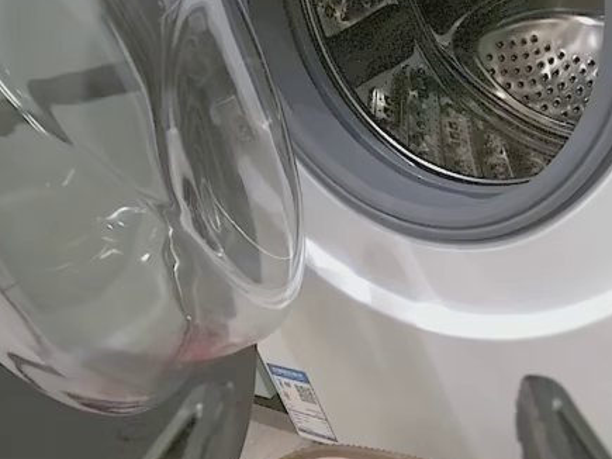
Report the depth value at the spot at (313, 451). 0.611 m.
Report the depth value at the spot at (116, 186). 0.306 m.
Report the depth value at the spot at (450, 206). 0.533 m.
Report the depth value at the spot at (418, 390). 0.638 m.
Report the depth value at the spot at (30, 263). 0.286 m.
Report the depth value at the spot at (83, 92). 0.308 m.
